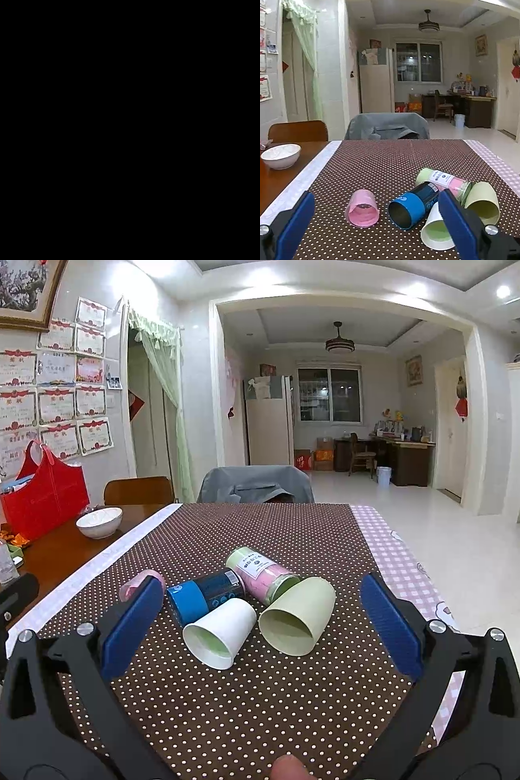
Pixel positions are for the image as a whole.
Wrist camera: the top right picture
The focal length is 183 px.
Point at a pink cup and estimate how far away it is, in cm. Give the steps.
Pixel: (361, 209)
Edges: (348, 202), (379, 217)
Size in pixels = √((379 - 348)² + (217 - 202)²) = 34 px
Real size ≈ 6.9 cm
Depth = focal length · real size / size in pixels = 183 · 6.9 / 34 = 37.1 cm
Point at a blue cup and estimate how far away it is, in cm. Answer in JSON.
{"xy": [410, 206], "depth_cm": 33.1}
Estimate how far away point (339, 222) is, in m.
0.374
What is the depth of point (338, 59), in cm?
228.5
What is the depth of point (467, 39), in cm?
422.2
